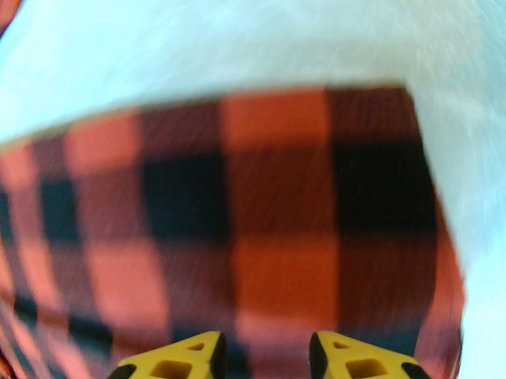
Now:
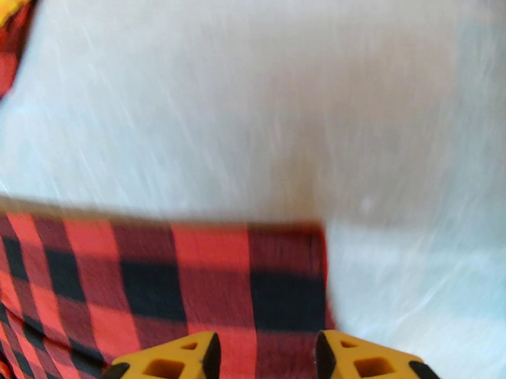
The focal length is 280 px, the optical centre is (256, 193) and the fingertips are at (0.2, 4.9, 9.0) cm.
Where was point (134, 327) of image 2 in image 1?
[157, 266]
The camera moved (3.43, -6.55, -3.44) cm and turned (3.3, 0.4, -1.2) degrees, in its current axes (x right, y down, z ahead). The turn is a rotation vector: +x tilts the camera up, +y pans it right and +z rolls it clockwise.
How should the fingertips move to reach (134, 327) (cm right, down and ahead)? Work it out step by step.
In image 1: (157, 266)
Lens distortion: too large to triangulate
Depth ≈ 14.5 cm
Right of the camera ≈ -7.6 cm
Down from the camera ≈ 8.4 cm
Offset = (right, down, depth) - fingertips = (-7.6, 8.4, 14.5) - (0.2, 4.9, 9.0) = (-7.8, 3.5, 5.5) cm
Between the fingers? no
